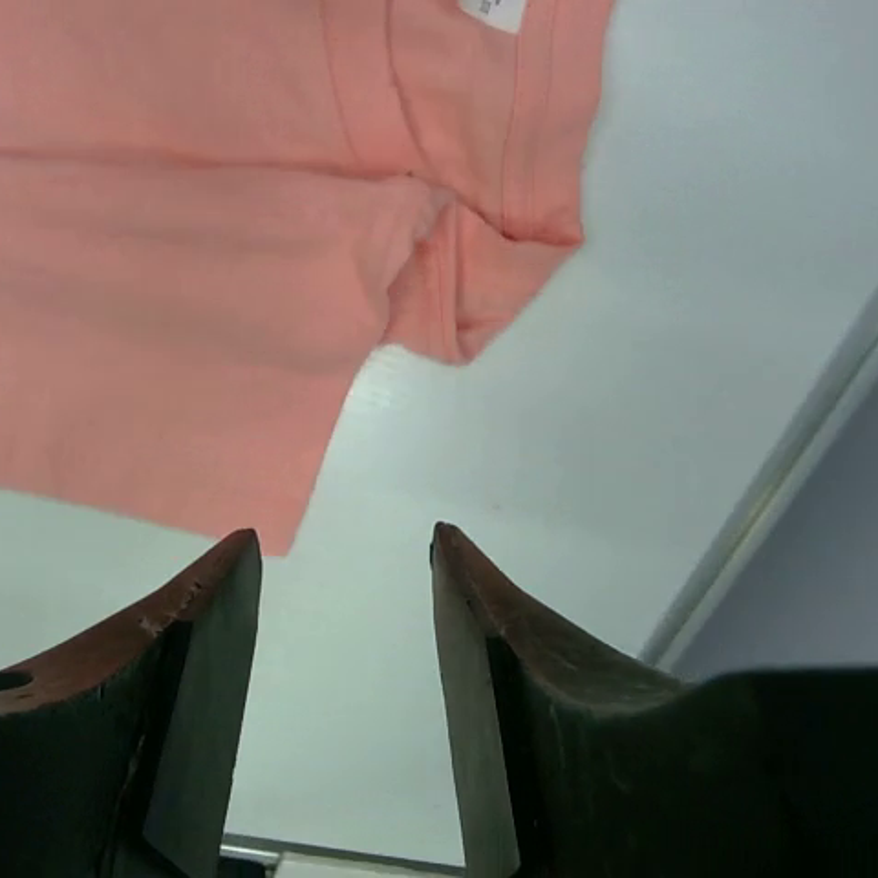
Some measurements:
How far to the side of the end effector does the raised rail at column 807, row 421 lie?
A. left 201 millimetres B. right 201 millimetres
B. right 201 millimetres
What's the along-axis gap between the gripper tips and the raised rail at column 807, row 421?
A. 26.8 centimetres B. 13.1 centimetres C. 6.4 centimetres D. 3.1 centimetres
B. 13.1 centimetres
